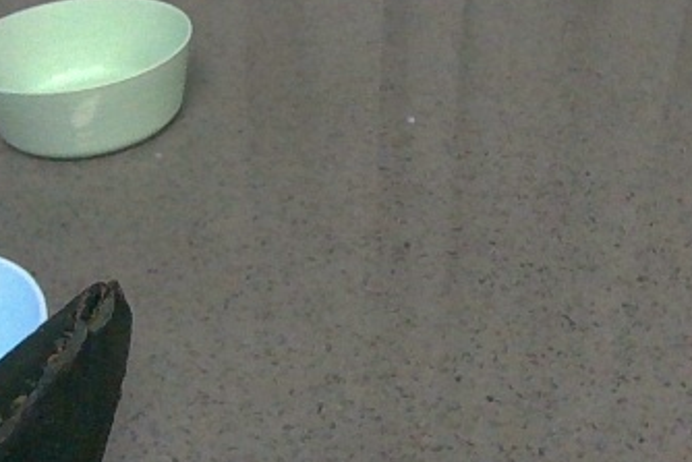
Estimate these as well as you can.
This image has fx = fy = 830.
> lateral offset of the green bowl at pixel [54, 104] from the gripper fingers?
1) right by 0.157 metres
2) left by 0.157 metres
2)
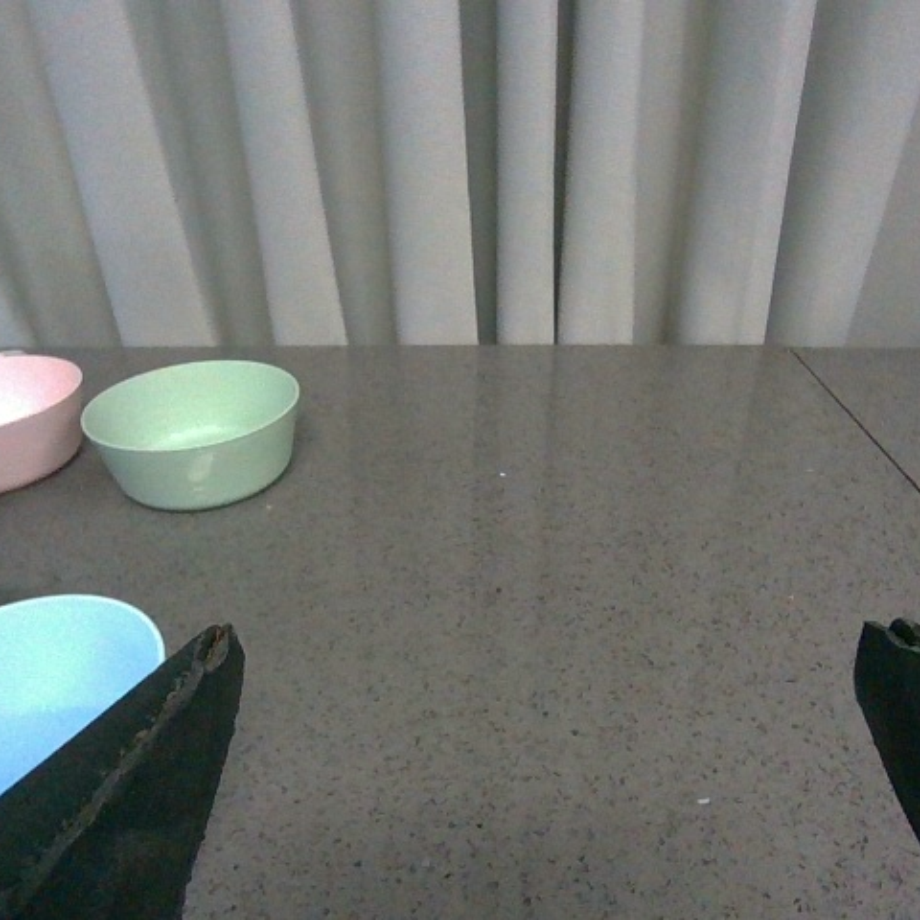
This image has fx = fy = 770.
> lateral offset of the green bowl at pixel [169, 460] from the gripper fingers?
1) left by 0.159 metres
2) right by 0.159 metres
1)
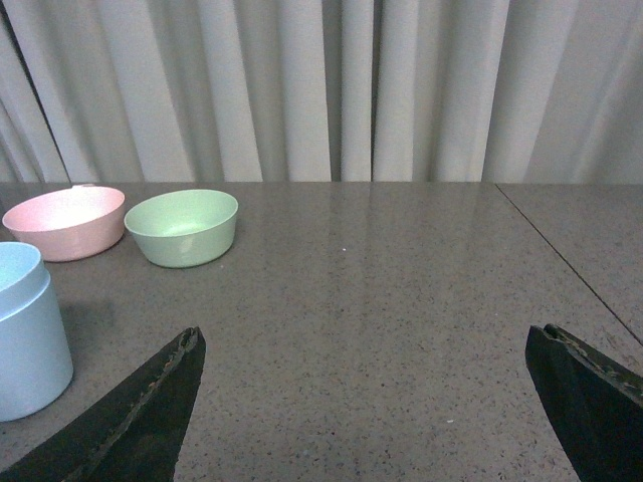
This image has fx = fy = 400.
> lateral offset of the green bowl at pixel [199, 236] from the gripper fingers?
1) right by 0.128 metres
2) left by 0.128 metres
2)
